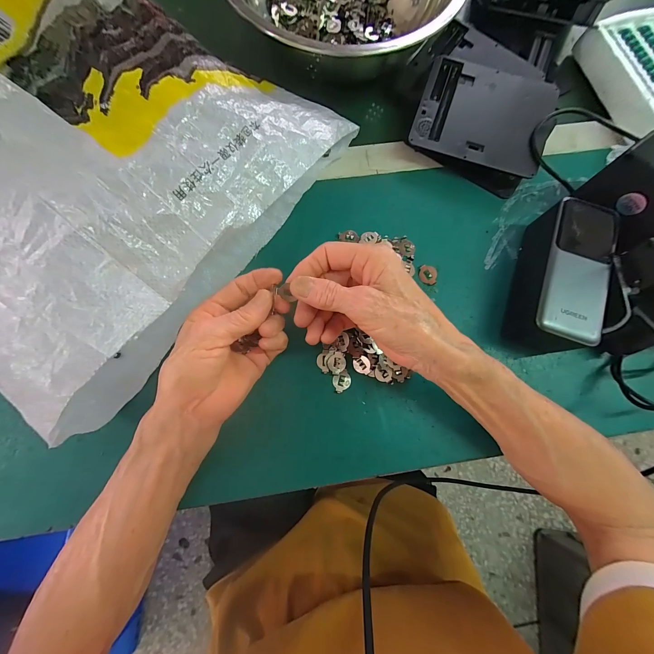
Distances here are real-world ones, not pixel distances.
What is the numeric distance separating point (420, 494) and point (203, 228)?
387 millimetres

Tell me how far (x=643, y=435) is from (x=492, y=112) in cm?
133.9

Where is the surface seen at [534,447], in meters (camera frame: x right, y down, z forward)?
(0.154, 0.089, 0.215)

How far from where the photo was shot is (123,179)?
209mm

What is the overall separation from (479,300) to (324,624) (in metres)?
0.316

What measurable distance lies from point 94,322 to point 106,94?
18.6cm

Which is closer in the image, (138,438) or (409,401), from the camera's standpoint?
(138,438)

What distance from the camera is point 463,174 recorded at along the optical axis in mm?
316

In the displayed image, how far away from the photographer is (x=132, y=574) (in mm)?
211

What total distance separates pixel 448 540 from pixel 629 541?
193 millimetres

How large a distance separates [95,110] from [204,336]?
0.692 ft

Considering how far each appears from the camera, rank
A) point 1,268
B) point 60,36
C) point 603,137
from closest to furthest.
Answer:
point 1,268 → point 60,36 → point 603,137

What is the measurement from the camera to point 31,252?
0.196m

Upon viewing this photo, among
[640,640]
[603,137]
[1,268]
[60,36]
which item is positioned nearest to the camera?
[640,640]

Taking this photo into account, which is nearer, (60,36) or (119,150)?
(119,150)

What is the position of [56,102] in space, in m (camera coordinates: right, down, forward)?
(-0.223, -0.185, 0.240)

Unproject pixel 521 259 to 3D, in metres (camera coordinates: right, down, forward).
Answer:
(0.196, -0.068, 0.294)

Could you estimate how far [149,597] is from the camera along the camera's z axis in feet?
2.820

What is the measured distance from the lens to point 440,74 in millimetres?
316

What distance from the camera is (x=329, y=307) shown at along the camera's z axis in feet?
0.672

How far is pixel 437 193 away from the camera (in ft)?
1.020

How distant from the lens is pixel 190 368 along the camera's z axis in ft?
0.640

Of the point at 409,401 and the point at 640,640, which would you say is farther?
the point at 409,401
